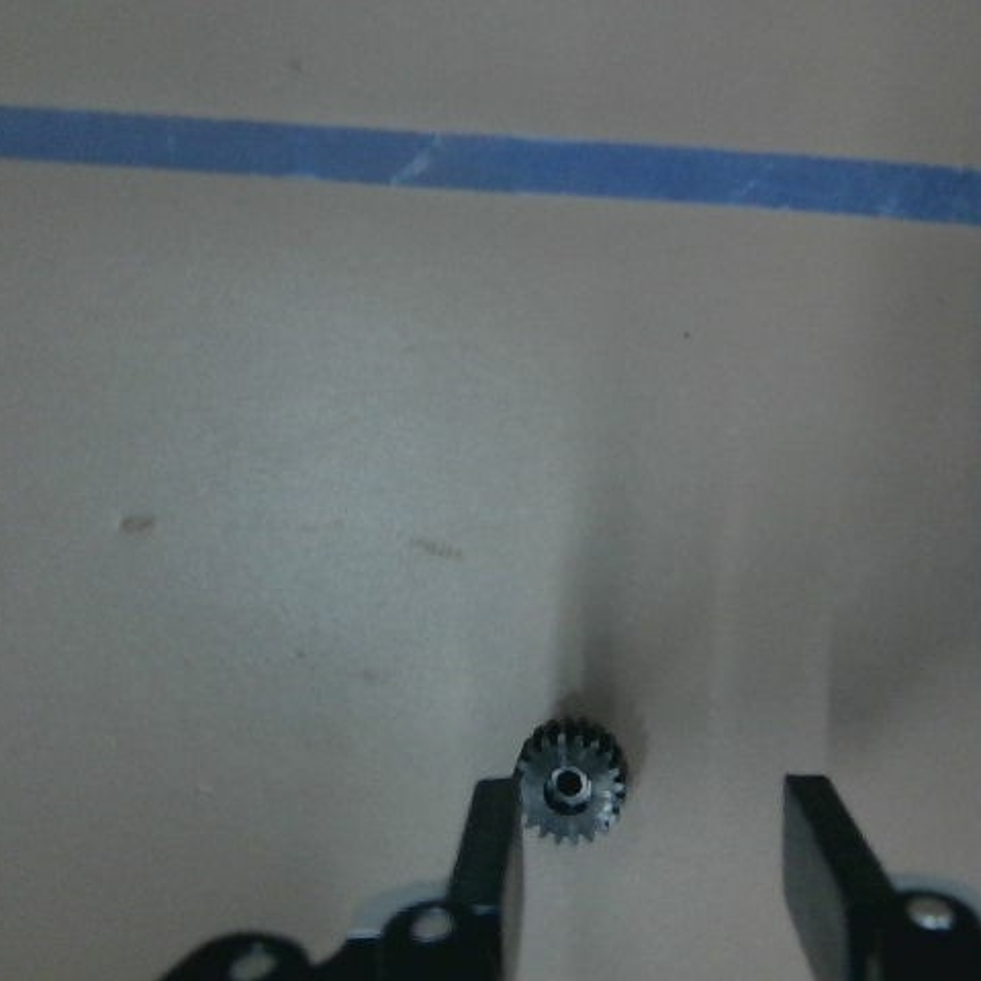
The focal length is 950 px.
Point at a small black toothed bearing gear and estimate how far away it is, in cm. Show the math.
Pixel: (569, 761)
Opposite edges: (571, 720), (571, 841)
Size in the image = 841 - 720 = 121 px
Physical size ≈ 2.2 cm
Depth = focal length · physical size / size in the image = 950 · 2.2 / 121 = 17.3 cm
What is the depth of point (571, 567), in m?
0.184
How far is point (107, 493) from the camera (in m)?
0.190
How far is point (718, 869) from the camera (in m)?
0.188
